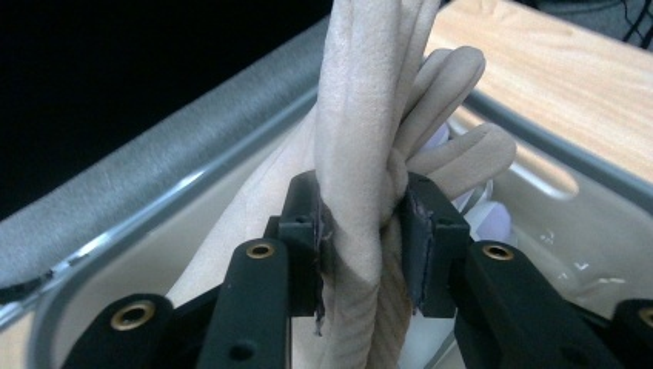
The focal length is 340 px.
The surface at (362, 226) sits deeper in the scene than the surface at (268, 282), by 21 millimeters.
Taking depth into account, the surface at (529, 197) and the surface at (586, 299) are 68 millimeters apart.
As far as I can tell, the surface at (348, 146) is 81 millimeters from the camera.
The segment joining the surface at (362, 226) and the surface at (119, 348) has a length of 54 millimeters.
The distance between the camera and the surface at (593, 114) comes out to 253 millimeters.
Of the surface at (586, 299) and the surface at (119, 348), the more remote from the camera is the surface at (586, 299).
The Euclidean distance from the surface at (268, 282) to the surface at (593, 114) measures 295 millimeters.
The distance from the camera to the surface at (529, 197) is 193 millimeters.
